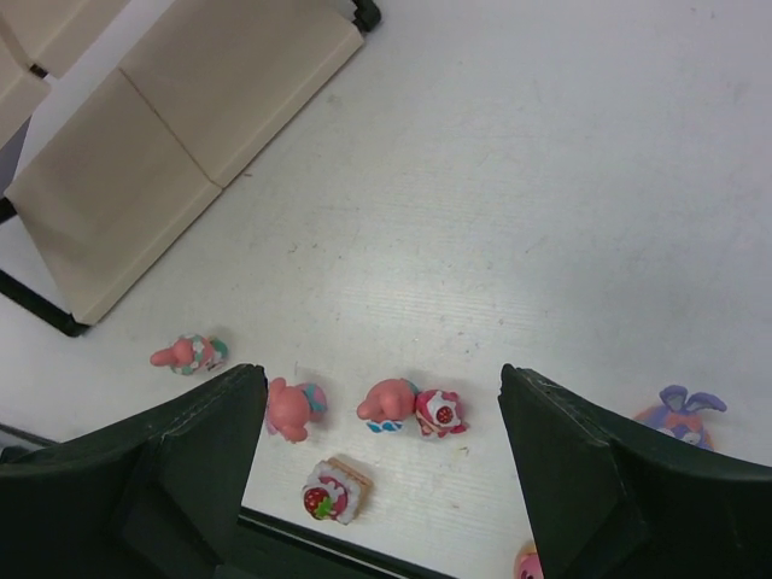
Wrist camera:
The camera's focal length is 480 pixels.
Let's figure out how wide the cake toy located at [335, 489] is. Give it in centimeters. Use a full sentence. The breadth of the cake toy located at [335, 489] is about 5.2cm.
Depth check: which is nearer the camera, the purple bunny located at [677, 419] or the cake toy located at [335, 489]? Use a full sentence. Of the purple bunny located at [677, 419] and the cake toy located at [335, 489], nearest the camera position is the purple bunny.
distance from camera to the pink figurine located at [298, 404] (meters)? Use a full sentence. The distance between the lens and the pink figurine located at [298, 404] is 0.420m.
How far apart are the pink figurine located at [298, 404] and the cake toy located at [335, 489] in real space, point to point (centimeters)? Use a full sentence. The real-world distance between the pink figurine located at [298, 404] and the cake toy located at [335, 489] is approximately 7.8cm.
